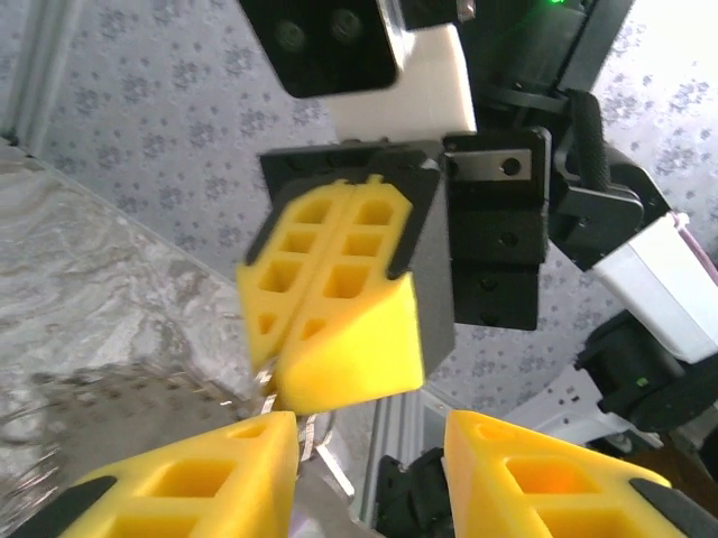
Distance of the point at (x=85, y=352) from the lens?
It's roughly 0.502 m from the lens.
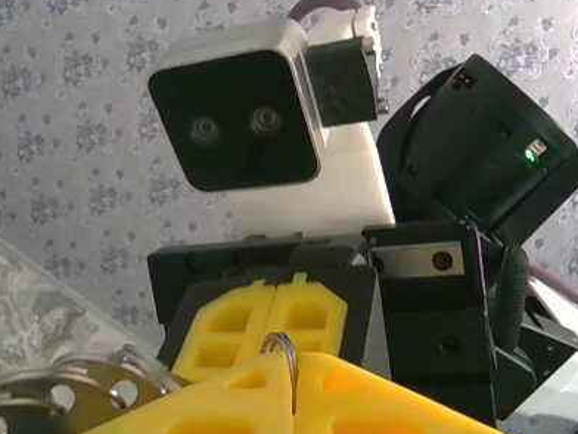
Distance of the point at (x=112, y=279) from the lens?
It's roughly 0.808 m from the lens.
